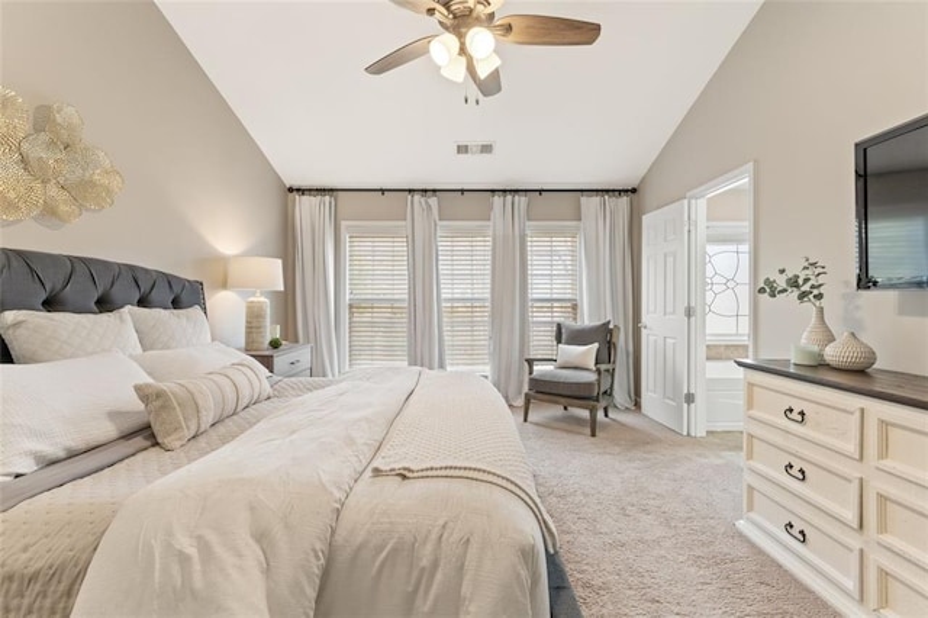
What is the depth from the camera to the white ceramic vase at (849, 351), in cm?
185.4
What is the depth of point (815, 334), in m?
2.08
